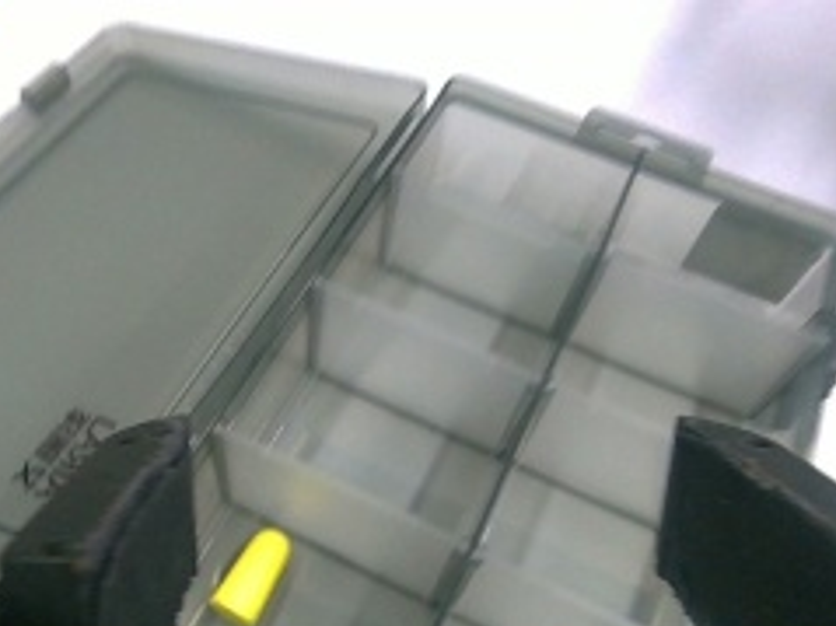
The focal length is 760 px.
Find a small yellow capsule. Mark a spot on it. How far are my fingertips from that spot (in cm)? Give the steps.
Where the fingertips would meet: at (428, 470), depth ≈ 11.4 cm
Small yellow capsule: at (243, 596), depth ≈ 18.3 cm
Forward = object depth − fingertip depth = 18.3 − 11.4 = 6.9 cm
Right of the fingertips ≈ -3.9 cm
Down from the fingertips ≈ 3.5 cm
Distance = √(forward² + right² + down²) = √(6.9² + (-3.9)² + 3.5²) = 8.7 cm
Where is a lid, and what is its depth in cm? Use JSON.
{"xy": [40, 309], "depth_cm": 23.4}
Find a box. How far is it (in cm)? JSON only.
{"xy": [431, 299], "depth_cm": 24.9}
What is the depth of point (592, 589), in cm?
20.3
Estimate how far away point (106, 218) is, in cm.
25.5
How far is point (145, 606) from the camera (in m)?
0.08
